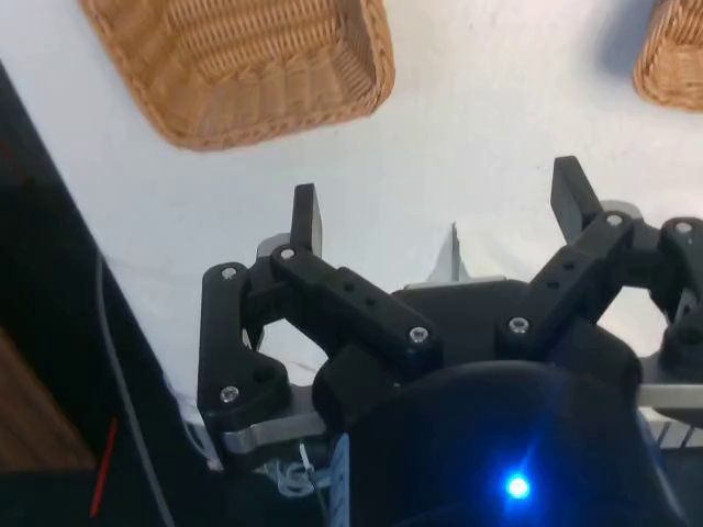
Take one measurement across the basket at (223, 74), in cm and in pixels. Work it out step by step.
Real size ≈ 20.1 cm
Opposite edges: (122, 75), (393, 75)
Size in the image = 393 - 122 = 271 px
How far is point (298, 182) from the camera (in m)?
0.655
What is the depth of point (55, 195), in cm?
149.0
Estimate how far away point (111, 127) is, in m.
0.610
